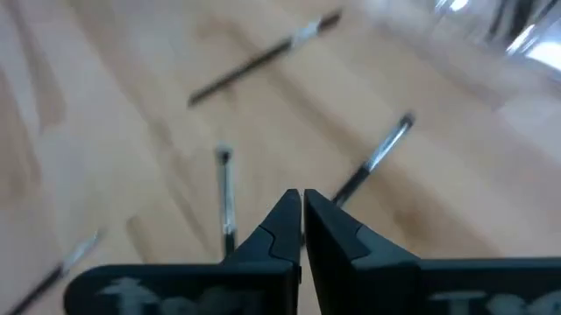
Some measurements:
Operator: quick q: point (409, 89) under 420 millimetres from the cam?
Robot: yes
Operator: Work out which of point (45, 108) and the thin brush located at (377, 162) is closer to the camera. Reply in plain English.
Robot: For point (45, 108) versus the thin brush located at (377, 162), closer to the camera is the thin brush located at (377, 162).
Operator: Depth check: is point (130, 47) in front of point (366, 44) from the camera's point of view?
Robot: no
Operator: Guess how far point (220, 63) is from the lens. Reply in plain English.
Robot: From where the picture was taken, point (220, 63) is about 261 millimetres away.
Operator: how far away is point (213, 223) from the camera in this shot
Reply in plain English.
Robot: By my estimate, point (213, 223) is 207 millimetres from the camera.
Operator: what depth is point (47, 112) at
Reply in plain English.
Robot: The camera is separated from point (47, 112) by 273 millimetres.
